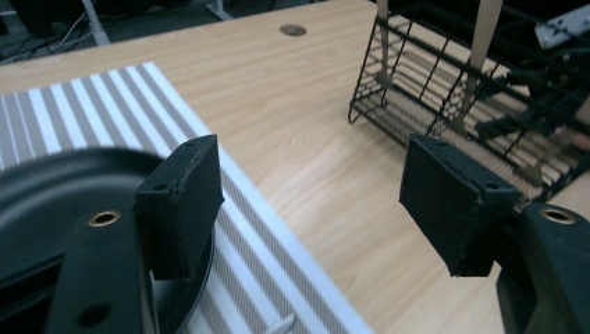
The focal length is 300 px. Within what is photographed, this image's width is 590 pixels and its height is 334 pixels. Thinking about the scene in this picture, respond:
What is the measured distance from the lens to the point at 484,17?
0.720 feet

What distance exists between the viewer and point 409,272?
0.251 meters

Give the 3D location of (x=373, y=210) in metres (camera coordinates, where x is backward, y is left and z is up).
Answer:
(-0.290, -0.075, -0.042)

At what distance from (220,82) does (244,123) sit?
0.299 feet

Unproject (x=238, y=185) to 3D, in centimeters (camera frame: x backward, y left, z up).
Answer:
(-29.5, 5.5, -1.8)

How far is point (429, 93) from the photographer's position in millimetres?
443

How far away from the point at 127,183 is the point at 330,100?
0.856ft

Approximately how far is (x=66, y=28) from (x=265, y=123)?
2.077 meters

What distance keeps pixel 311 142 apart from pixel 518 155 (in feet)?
0.810

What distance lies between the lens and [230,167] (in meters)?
0.310

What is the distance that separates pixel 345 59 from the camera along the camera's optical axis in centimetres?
48.8

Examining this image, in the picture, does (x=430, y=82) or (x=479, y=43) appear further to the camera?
(x=430, y=82)

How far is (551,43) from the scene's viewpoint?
312mm

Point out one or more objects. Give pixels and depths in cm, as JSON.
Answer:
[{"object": "plate", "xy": [48, 188], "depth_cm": 26.2}]

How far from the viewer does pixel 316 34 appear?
542mm

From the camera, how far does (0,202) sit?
0.806 feet

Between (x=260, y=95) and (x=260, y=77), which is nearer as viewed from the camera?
(x=260, y=95)

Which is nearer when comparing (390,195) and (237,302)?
(237,302)
